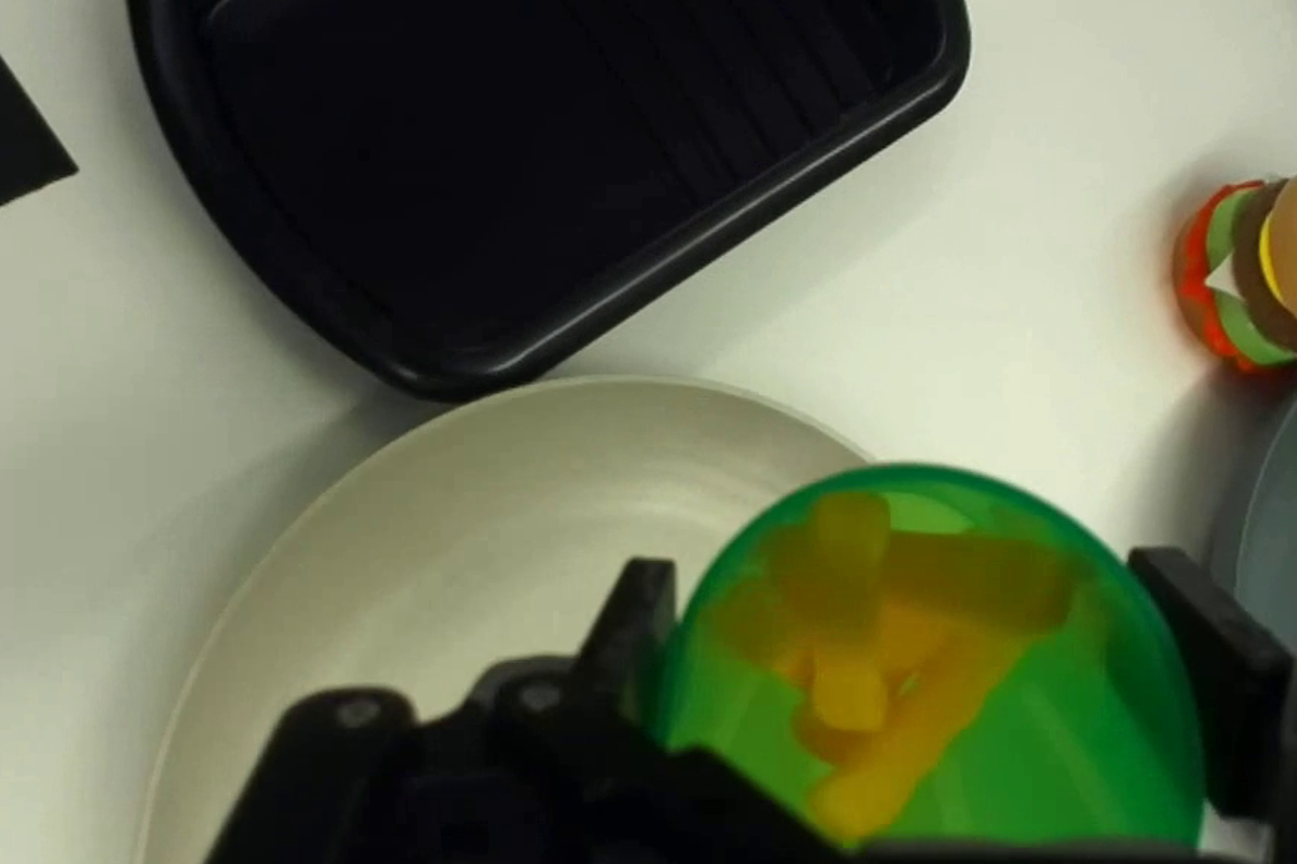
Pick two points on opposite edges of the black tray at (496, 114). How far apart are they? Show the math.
Physical size ≈ 18.9 cm
Edges: (179, 162), (859, 162)
Size in pixels = 859 − 179 = 680 px
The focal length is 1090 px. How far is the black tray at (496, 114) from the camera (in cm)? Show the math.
Depth = focal length × physical size / size in pixels = 1090 × 18.9 / 680 = 30.3 cm
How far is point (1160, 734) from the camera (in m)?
0.134
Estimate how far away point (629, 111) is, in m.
0.338
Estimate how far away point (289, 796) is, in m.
0.099
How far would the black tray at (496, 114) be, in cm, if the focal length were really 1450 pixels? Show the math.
Depth = focal length × physical size / size in pixels = 1450 × 18.9 / 680 = 40.3 cm
